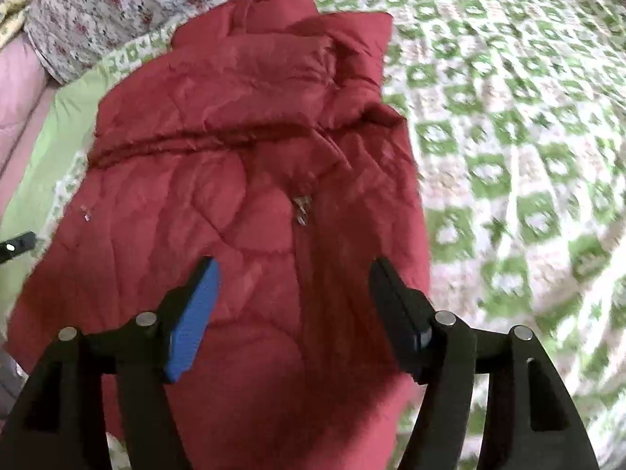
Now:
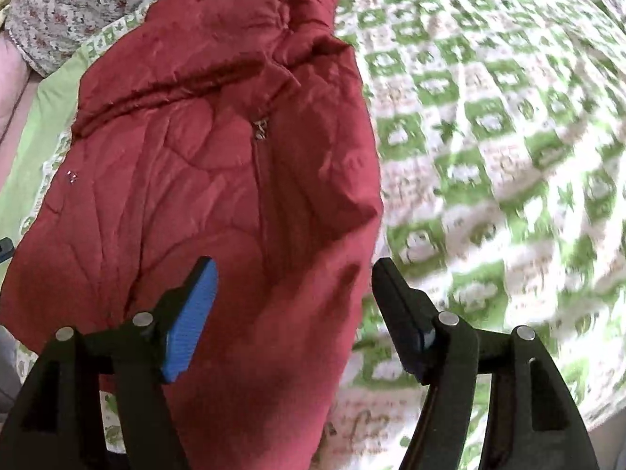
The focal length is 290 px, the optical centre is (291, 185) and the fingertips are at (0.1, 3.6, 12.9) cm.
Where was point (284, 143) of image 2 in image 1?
[330, 236]
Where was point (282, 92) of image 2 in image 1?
[329, 173]
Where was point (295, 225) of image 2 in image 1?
[340, 336]
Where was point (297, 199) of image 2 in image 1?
[343, 308]
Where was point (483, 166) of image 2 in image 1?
[526, 275]
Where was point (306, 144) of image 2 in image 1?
[354, 242]
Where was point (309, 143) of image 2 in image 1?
[358, 242]
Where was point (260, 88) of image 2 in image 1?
[304, 163]
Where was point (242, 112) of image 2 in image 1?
[281, 184]
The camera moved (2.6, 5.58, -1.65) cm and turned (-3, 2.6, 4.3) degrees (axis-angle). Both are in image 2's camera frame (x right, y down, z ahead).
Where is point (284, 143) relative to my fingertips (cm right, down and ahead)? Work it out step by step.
Same point in image 1: (330, 236)
Lens distortion: small
Corrected for the turn = (330, 236) rotated by (3, -2.6, -4.3) degrees = (320, 218)
Parallax in y = 218 - 143 = 75 px
Pixels from centre = 218 - 185 = 33 px
Depth = (focal length · move down - pixels from centre · move ahead) / parallax = (290 · 5.58 - 33 · (-1.65)) / 75 = (1618.2 - (-54.45)) / 75 = 1672.65 / 75 = 22.3 cm
Right of the camera = (x - centre x) · depth / focal length = (284 - 291) · 22.3 / 290 = -0.5 cm
Down from the camera = (y - centre y) · depth / focal length = (143 - 185) · 22.3 / 290 = -3.2 cm
Offset = (right, down, depth) - fingertips = (-0.5, -3.2, 22.3) - (0.1, 3.6, 12.9) = (-0.6, -6.8, 9.4) cm
Is that point where the fingertips would close? no
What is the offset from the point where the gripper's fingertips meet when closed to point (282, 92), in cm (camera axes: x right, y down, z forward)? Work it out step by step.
Same point in image 1: (329, 173)
Lens distortion: small
Corrected for the turn = (329, 173) rotated by (3, -2.6, -4.3) degrees = (314, 156)
Parallax in y = 156 - 92 = 64 px
Pixels from centre = 156 - 185 = -29 px
Depth = (focal length · move down - pixels from centre · move ahead) / parallax = (290 · 5.58 - (-29) · (-1.65)) / 64 = (1618.2 - 47.85) / 64 = 1570.35 / 64 = 24.5 cm
Right of the camera ≈ -0.9 cm
Down from the camera ≈ -8.1 cm
Offset = (right, down, depth) - fingertips = (-0.9, -8.1, 24.5) - (0.1, 3.6, 12.9) = (-1.0, -11.7, 11.6) cm
Is that point where the fingertips would close? no
